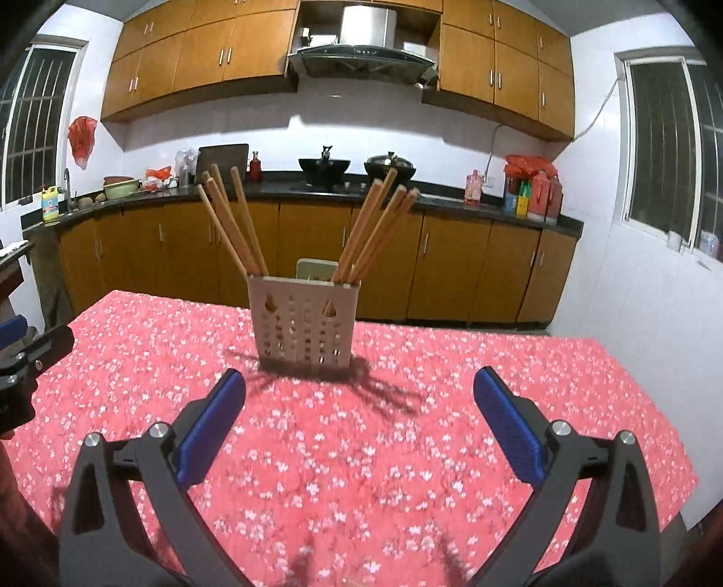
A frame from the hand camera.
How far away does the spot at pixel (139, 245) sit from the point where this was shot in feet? About 4.5 feet.
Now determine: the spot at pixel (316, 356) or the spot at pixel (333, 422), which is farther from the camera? It's the spot at pixel (316, 356).
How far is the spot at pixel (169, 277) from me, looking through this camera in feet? I'd say 4.8 feet.
